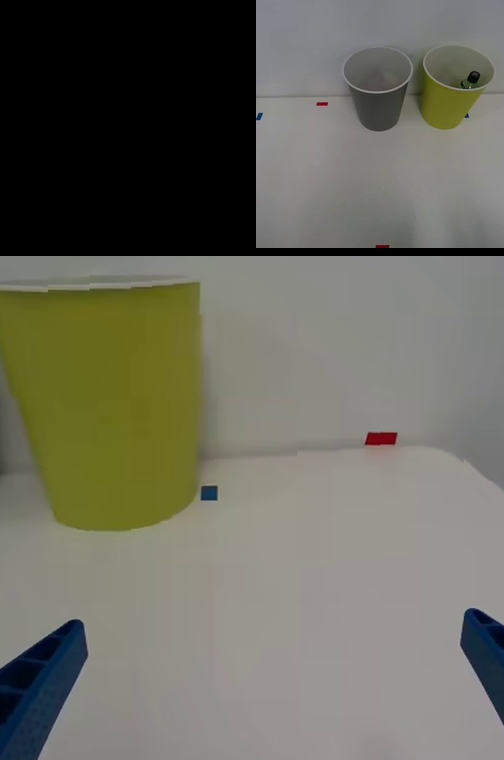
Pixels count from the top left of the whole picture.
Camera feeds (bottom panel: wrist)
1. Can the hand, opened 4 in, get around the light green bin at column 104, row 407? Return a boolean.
False
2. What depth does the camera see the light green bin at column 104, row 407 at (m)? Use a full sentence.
The light green bin at column 104, row 407 has a depth from the camera of 0.442 m.
